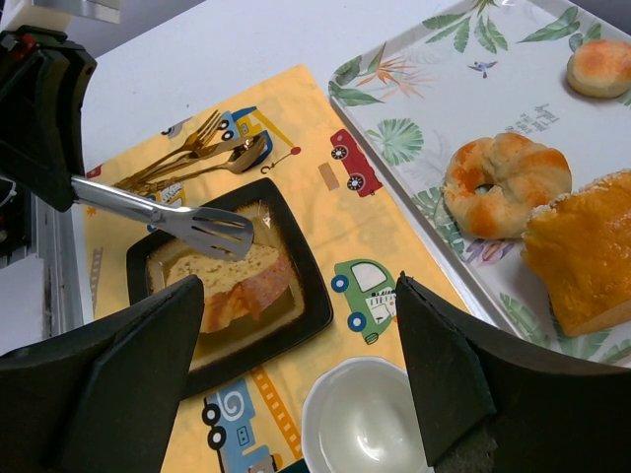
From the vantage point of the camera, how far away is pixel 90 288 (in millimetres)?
465

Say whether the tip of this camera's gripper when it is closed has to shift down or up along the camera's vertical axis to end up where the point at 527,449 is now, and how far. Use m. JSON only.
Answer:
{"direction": "down", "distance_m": 0.020}

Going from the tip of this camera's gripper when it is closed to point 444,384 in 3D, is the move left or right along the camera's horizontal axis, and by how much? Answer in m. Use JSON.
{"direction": "right", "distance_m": 0.039}

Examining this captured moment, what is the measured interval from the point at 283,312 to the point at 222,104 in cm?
34.0

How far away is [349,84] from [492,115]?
0.19 meters

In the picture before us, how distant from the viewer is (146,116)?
591mm

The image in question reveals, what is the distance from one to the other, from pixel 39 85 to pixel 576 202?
0.37m

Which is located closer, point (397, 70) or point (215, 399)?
point (215, 399)

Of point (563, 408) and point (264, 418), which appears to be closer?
point (563, 408)

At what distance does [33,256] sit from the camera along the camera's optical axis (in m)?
0.51

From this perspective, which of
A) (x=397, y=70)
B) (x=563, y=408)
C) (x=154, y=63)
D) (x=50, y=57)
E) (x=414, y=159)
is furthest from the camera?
(x=154, y=63)

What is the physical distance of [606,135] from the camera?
0.39 meters

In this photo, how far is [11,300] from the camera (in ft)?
1.58

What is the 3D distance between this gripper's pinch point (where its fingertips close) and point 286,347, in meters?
0.22

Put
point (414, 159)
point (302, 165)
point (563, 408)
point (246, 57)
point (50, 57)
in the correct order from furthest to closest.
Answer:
point (246, 57) → point (302, 165) → point (414, 159) → point (50, 57) → point (563, 408)

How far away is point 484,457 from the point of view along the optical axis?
7.9 centimetres

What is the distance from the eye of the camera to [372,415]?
10.21 inches

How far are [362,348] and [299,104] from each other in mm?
332

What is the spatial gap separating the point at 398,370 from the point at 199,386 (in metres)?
0.21

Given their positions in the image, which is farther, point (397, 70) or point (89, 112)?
point (89, 112)

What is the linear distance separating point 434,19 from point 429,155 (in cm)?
22.3

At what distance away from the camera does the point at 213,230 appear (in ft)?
1.01

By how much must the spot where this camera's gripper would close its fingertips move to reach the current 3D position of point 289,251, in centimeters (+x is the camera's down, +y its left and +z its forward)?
(-0.7, 2.1, 25.1)

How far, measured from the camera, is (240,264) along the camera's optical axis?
0.34m

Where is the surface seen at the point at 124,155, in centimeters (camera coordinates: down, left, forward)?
(-12.8, 28.0, 56.2)

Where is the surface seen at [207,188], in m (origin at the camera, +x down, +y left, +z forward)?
(-0.068, 0.138, 0.491)

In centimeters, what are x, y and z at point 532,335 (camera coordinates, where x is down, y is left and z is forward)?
(7.9, -18.5, 32.6)
